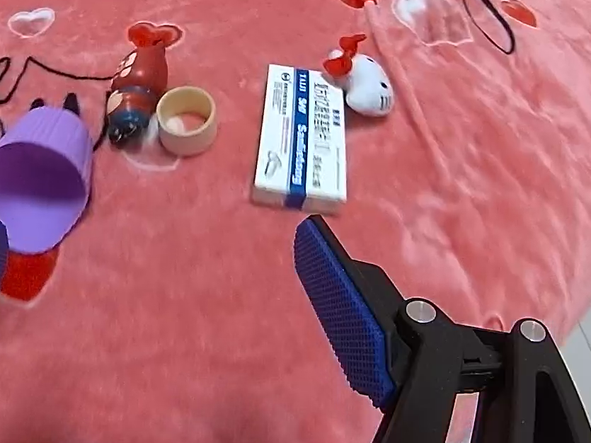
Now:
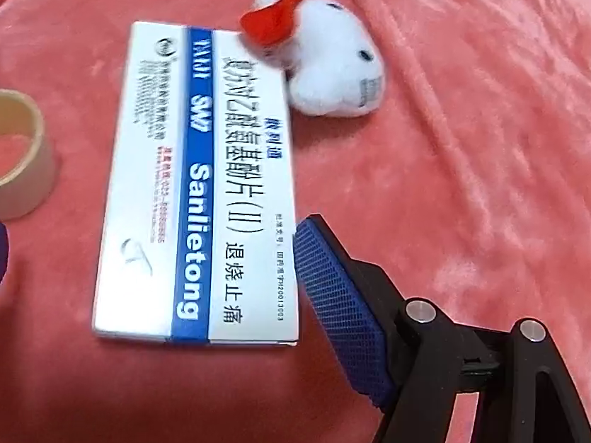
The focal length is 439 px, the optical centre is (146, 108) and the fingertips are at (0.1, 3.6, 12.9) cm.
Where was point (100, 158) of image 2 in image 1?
[250, 123]
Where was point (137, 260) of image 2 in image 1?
[275, 159]
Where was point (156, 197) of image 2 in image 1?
[282, 136]
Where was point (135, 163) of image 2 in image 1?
[272, 123]
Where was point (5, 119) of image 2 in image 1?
[193, 102]
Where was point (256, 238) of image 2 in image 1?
[327, 155]
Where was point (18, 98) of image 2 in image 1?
[201, 92]
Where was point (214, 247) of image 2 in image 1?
[308, 157]
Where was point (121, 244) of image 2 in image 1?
[267, 153]
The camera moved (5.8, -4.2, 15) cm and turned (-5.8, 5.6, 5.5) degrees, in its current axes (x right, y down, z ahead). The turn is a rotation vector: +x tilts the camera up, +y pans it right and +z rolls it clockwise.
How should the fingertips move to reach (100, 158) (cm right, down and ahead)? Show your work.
Match in image 1: (250, 123)
Lens distortion: small
Corrected for the turn = (250, 123) rotated by (5.8, -5.6, -5.5) degrees = (205, 71)
Parallax in x = 205 - 100 = 105 px
Pixels from centre = 205 - 146 = 59 px
Depth = (focal length × move right - pixels from centre × move ahead) / parallax = (439 × 5.8 - 59 × 15) / 105 = (2546.2 - 885) / 105 = 1661.2 / 105 = 15.8 cm
Right of the camera = (x - centre x) × depth / focal length = (100 - 146) × 15.8 / 439 = -1.7 cm
Down from the camera = (y - centre y) × depth / focal length = (158 - 108) × 15.8 / 439 = 1.8 cm
Offset = (right, down, depth) - fingertips = (-1.7, 1.8, 15.8) - (0.1, 3.6, 12.9) = (-1.8, -1.8, 2.9) cm
If I closed now, would that point be between the fingertips? no
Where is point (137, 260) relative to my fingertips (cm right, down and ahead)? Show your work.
Match in image 1: (275, 159)
Lens distortion: small
Corrected for the turn = (275, 159) rotated by (5.8, -5.6, -5.5) degrees = (231, 104)
Parallax in y = 104 - 260 = -156 px
Pixels from centre = 104 - 108 = -4 px
Depth = (focal length × move down - pixels from centre × move ahead) / parallax = (439 × (-4.2) - (-4) × 15) / (-156) = (-1843.8 - (-60)) / (-156) = -1783.8 / (-156) = 11.4 cm
Right of the camera ≈ -0.2 cm
Down from the camera ≈ 4.1 cm
Offset = (right, down, depth) - fingertips = (-0.2, 4.1, 11.4) - (0.1, 3.6, 12.9) = (-0.3, 0.5, -1.5) cm
If I closed now, would that point be between the fingertips? yes
